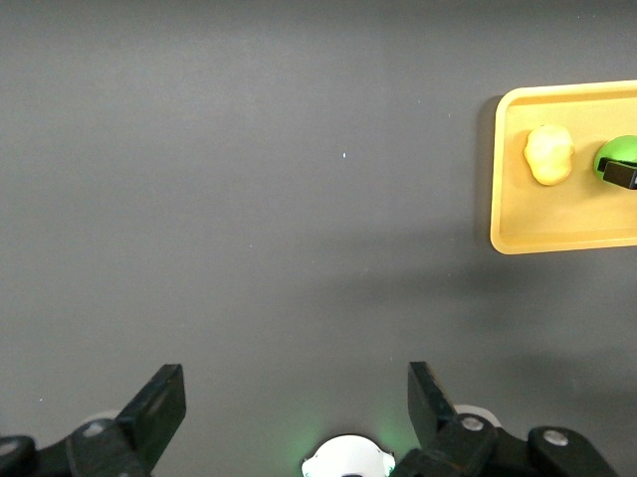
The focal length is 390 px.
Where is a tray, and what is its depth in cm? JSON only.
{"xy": [582, 213], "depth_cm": 65.5}
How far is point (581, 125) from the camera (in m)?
0.617
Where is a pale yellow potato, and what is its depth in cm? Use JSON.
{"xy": [549, 149], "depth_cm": 58.1}
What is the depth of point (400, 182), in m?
0.641
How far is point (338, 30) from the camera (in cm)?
58.0
